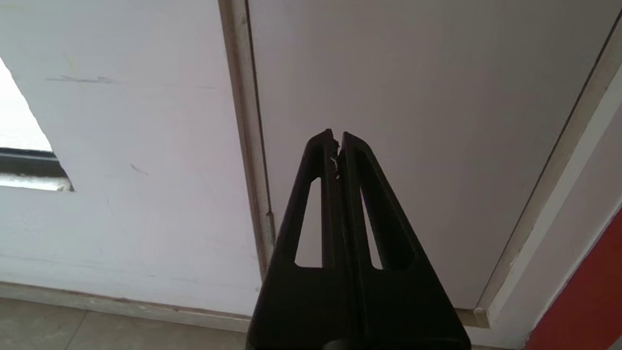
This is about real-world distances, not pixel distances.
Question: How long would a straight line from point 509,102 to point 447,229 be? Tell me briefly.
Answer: Around 30.6 cm.

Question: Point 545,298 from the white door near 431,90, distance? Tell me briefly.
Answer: Around 56.2 cm.

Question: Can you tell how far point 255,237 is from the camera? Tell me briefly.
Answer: Roughly 90.1 cm.

